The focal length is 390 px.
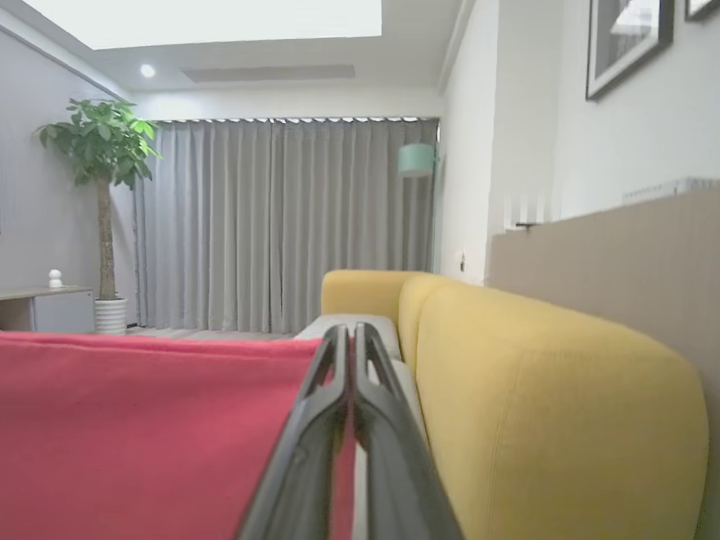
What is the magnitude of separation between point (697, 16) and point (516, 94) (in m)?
0.847

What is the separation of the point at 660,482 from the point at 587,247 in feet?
1.874

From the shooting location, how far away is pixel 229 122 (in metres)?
3.764

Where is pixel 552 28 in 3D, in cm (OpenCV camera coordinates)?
(81.3, -102.0, 174.2)

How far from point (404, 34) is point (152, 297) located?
3214 mm

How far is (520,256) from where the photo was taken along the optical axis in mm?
1397

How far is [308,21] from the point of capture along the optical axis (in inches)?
106.55

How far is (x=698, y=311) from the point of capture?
22.61 inches

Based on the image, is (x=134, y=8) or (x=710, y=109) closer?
(x=710, y=109)

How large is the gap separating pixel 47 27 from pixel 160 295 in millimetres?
2264

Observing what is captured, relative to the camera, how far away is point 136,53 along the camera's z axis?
3.135 m

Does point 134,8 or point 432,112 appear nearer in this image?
point 134,8

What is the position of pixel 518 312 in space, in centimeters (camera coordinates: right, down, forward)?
(29.3, 7.9, 72.5)

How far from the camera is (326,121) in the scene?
3.700 metres

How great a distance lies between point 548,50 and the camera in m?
1.743

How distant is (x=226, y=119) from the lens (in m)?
3.725

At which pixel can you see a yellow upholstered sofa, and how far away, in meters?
(552, 402), 0.493 meters

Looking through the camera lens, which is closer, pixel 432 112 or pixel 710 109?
pixel 710 109
